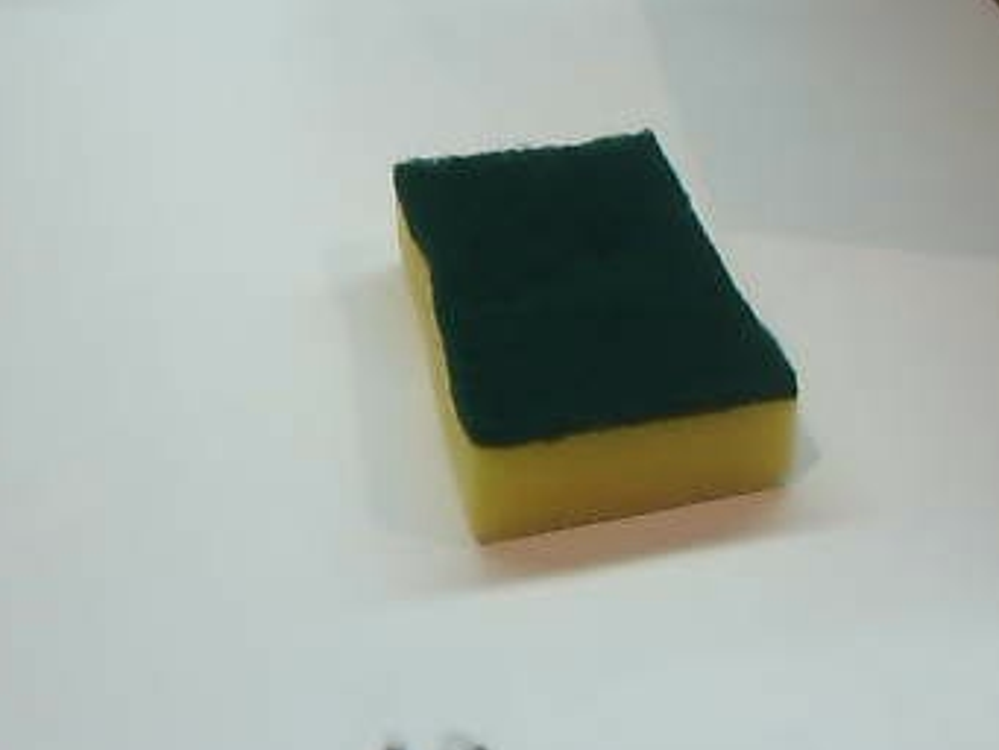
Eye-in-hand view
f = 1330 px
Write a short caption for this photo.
Two-tone sponge with scouring pad
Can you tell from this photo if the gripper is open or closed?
No, can't tell
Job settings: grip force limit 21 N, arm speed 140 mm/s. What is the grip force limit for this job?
21 N
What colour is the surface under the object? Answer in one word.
White
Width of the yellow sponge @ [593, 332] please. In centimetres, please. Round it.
7 centimeters
